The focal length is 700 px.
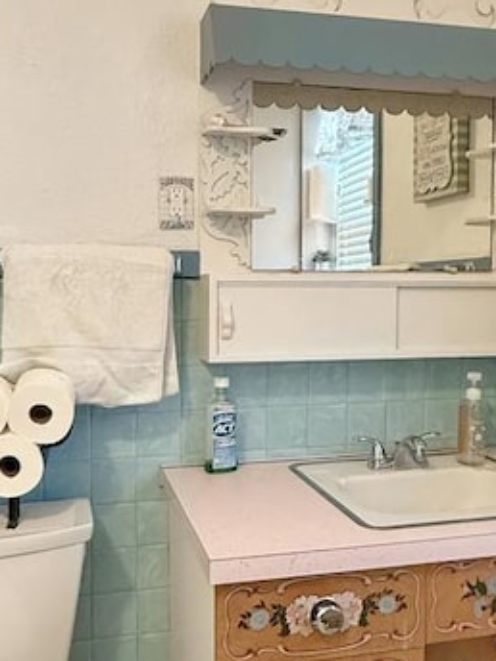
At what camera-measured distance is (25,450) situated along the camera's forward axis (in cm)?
133

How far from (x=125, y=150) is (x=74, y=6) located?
0.33 meters

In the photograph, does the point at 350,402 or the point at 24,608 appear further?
the point at 350,402

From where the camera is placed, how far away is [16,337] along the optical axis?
1446 mm

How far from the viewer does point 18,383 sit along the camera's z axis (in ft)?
4.54

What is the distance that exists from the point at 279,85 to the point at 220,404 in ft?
2.51

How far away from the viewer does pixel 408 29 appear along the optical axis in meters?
1.64

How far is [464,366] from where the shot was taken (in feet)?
6.15

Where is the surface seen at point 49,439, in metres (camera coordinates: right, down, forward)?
(-0.39, 0.22, 1.35)

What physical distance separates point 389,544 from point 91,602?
2.57 feet

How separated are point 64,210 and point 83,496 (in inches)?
26.2

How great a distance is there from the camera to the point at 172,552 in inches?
63.2

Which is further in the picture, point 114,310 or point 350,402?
point 350,402

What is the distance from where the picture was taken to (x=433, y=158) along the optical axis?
1819 mm

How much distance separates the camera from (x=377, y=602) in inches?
48.6

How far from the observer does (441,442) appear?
6.02ft

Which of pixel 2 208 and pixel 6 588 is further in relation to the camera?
pixel 2 208

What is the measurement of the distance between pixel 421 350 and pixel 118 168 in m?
0.84

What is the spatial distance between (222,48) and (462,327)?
862 mm

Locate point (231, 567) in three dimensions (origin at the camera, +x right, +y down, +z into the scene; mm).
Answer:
(-30, 394, 1141)

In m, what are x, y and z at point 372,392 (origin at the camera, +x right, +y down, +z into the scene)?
(0.31, 0.16, 1.80)
